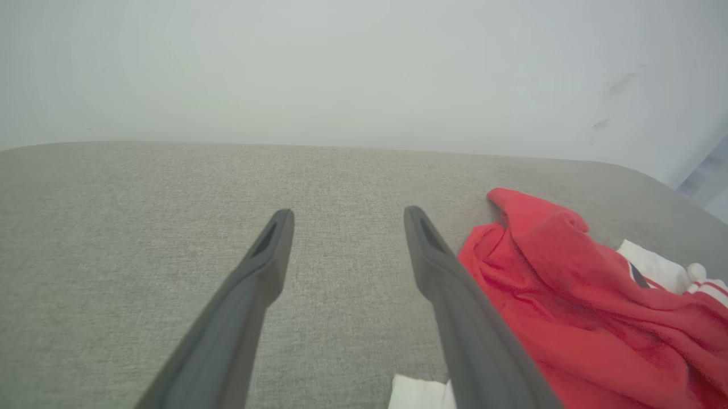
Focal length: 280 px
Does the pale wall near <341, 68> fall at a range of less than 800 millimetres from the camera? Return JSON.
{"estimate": true}
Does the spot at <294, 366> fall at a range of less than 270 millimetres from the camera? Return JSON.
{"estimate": true}
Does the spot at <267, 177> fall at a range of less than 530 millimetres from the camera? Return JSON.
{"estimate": true}
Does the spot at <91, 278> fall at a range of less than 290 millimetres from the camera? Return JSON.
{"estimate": true}
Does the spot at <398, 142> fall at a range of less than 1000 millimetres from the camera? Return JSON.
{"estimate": true}
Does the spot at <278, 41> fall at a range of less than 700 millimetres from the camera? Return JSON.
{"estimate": true}
